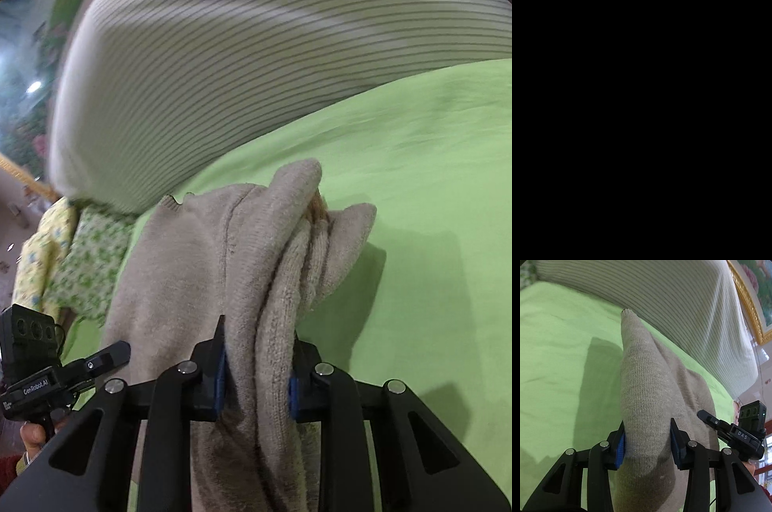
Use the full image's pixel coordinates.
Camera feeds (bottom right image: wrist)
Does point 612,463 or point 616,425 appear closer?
point 612,463

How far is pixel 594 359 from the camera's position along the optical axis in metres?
0.189

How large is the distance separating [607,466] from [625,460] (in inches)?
0.88

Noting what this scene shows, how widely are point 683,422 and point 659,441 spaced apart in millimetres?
46

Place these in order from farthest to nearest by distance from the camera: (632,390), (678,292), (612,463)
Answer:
(678,292)
(632,390)
(612,463)

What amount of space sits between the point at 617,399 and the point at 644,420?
0.380 feet

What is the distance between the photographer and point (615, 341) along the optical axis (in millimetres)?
234

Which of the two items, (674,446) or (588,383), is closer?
(674,446)

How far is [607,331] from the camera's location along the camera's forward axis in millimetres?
229

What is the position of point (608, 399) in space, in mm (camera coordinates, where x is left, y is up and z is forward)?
(61, -22, 186)

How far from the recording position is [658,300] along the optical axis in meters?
0.269

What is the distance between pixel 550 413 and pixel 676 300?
0.380 m

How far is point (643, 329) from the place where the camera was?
0.144m

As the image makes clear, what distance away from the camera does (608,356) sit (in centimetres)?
21.2

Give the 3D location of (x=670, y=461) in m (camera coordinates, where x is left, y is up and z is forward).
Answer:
(-0.020, -0.063, 0.084)

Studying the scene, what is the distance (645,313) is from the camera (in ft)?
1.005

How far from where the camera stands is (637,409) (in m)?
0.096
